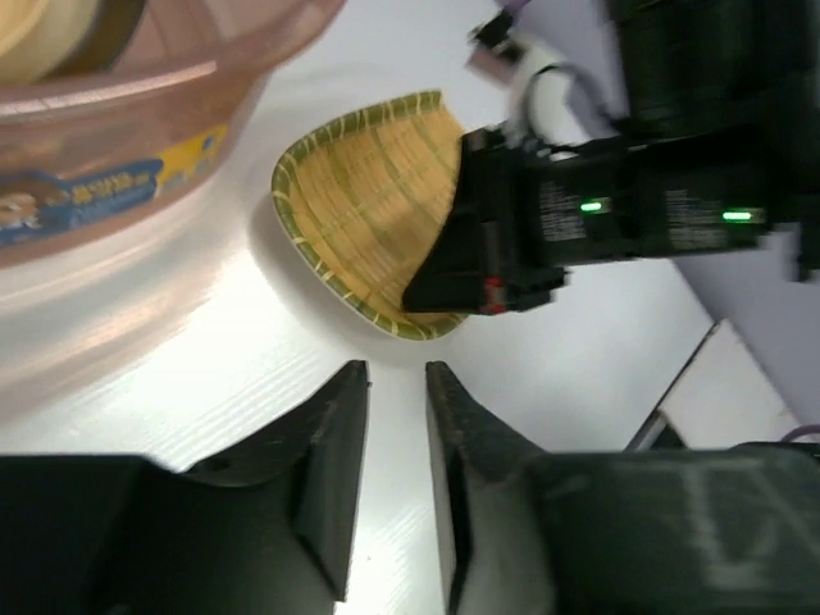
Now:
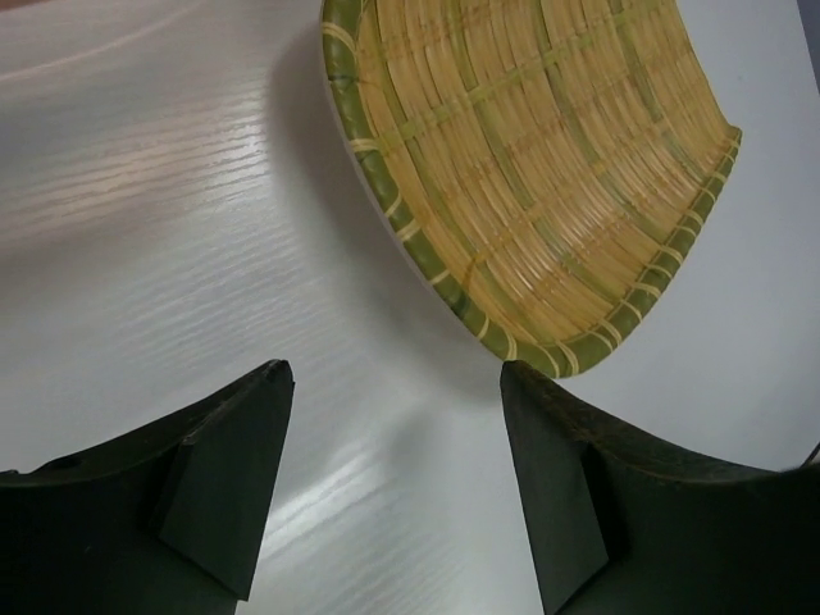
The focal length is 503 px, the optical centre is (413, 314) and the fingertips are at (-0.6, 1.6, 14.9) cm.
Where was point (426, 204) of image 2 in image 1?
[339, 265]
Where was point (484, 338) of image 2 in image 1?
[377, 322]
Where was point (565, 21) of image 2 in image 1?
[405, 162]
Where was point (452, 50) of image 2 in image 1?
[342, 189]
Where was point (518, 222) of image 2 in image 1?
[397, 269]
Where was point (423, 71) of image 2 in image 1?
[327, 201]
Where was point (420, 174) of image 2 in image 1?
[335, 252]
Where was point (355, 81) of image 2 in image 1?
[291, 213]
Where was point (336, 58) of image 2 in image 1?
[280, 205]
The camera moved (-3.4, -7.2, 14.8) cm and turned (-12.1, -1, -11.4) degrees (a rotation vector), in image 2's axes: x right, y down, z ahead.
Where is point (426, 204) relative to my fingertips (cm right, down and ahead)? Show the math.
Match in image 1: (339, 265)
Lens distortion: small
Corrected for the turn = (339, 265) rotated by (12.1, 1, 11.4) degrees = (367, 141)
Parallax in y = 141 - 204 = -63 px
Pixels from centre = 141 - 314 = -173 px
Depth = (focal length × move down - pixels from centre × move ahead) / parallax = (503 × (-7.2) - (-173) × 14.8) / (-63) = (-3621.6 - (-2560.4)) / (-63) = -1061.2 / (-63) = 16.8 cm
Right of the camera = (x - centre x) × depth / focal length = (426 - 413) × 16.8 / 503 = 0.4 cm
Down from the camera = (y - centre y) × depth / focal length = (204 - 314) × 16.8 / 503 = -3.7 cm
From the fingertips = (right, down, depth) - fingertips = (0.4, -3.7, 16.8) - (-0.6, 1.6, 14.9) = (1.0, -5.3, 1.9) cm
Would the fingertips close on that exact spot? no
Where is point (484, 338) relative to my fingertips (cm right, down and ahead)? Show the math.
Match in image 1: (377, 322)
Lens distortion: small
Corrected for the turn = (377, 322) rotated by (12.1, 1, 11.4) degrees = (395, 209)
Parallax in y = 209 - 338 = -129 px
Pixels from centre = 209 - 314 = -105 px
Depth = (focal length × move down - pixels from centre × move ahead) / parallax = (503 × (-7.2) - (-105) × 14.8) / (-129) = (-3621.6 - (-1554)) / (-129) = -2067.6 / (-129) = 16.0 cm
Right of the camera = (x - centre x) × depth / focal length = (484 - 413) × 16.0 / 503 = 2.3 cm
Down from the camera = (y - centre y) × depth / focal length = (338 - 314) × 16.0 / 503 = 0.8 cm
From the fingertips = (right, down, depth) - fingertips = (2.3, 0.8, 16.0) - (-0.6, 1.6, 14.9) = (2.9, -0.8, 1.1) cm
Would the fingertips close on that exact spot? maybe
